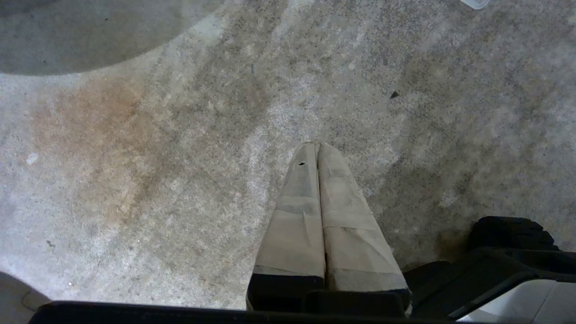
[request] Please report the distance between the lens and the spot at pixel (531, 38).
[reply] 47.5 cm.
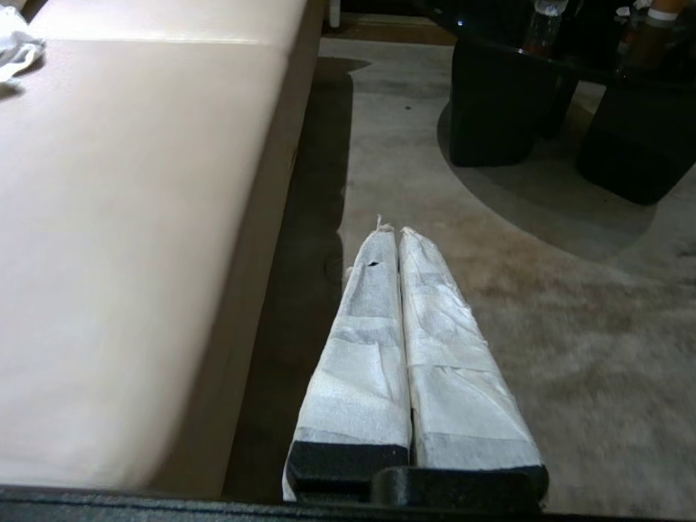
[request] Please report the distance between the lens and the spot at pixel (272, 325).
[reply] 91.4 cm.
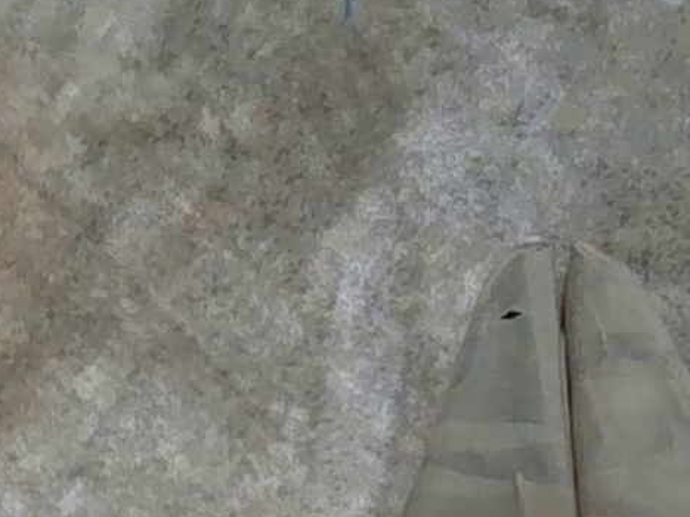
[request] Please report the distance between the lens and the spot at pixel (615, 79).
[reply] 49.7 cm.
